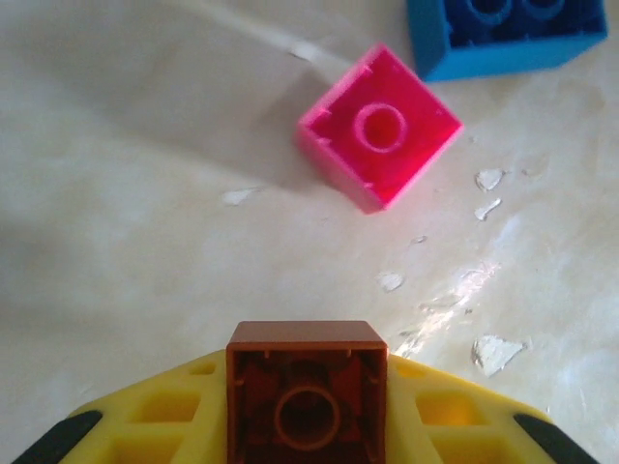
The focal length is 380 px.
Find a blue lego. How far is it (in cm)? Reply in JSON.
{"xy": [465, 39], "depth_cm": 10.5}
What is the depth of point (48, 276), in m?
0.112
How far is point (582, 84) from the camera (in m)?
0.128
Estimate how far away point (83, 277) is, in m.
0.113
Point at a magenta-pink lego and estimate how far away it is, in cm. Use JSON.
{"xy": [379, 128], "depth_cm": 10.2}
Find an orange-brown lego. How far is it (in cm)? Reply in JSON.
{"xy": [308, 381], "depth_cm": 7.2}
